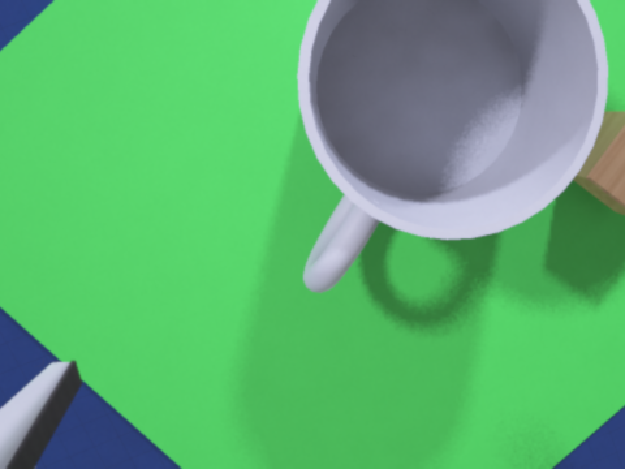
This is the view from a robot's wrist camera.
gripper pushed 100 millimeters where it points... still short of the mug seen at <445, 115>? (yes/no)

Yes

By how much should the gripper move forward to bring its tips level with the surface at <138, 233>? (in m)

0.158 meters

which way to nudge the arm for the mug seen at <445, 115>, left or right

Right

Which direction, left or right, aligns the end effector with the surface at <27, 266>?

Left

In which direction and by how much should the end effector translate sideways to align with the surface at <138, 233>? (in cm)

Left by 10.6 centimeters

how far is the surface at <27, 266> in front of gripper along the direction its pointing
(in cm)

15.0 centimeters

